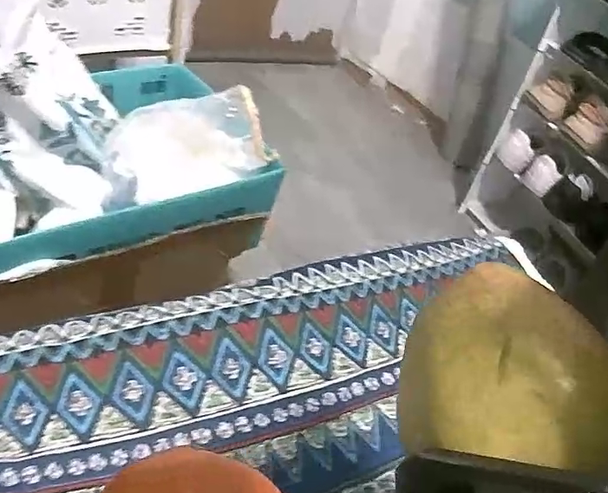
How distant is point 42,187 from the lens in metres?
0.487

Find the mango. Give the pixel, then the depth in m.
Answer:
(512, 380), 0.114 m

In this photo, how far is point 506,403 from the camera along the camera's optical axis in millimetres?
112

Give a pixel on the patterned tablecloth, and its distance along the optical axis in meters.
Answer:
[35,415], 0.283 meters

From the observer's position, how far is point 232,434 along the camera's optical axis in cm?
33.4

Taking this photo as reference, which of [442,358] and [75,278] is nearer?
[442,358]

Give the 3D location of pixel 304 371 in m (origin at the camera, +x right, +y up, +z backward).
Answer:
(0.001, -0.092, -0.388)

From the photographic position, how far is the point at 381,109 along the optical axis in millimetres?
1760

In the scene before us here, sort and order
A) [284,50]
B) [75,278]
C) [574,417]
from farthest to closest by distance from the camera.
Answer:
[284,50]
[75,278]
[574,417]

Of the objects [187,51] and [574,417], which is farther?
[187,51]

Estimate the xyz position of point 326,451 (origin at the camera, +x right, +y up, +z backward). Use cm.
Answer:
(1.9, -14.1, -35.1)

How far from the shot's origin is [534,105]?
1136 mm

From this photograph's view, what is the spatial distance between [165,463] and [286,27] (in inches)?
73.33

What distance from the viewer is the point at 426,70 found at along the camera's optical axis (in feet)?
5.709

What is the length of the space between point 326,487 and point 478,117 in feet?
4.592

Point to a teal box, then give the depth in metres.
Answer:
[122, 216], 0.481 metres

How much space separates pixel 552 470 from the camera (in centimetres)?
9.8

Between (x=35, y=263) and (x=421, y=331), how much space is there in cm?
41.1

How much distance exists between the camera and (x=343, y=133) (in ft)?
5.035

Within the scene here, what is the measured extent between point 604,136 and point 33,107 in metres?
1.093
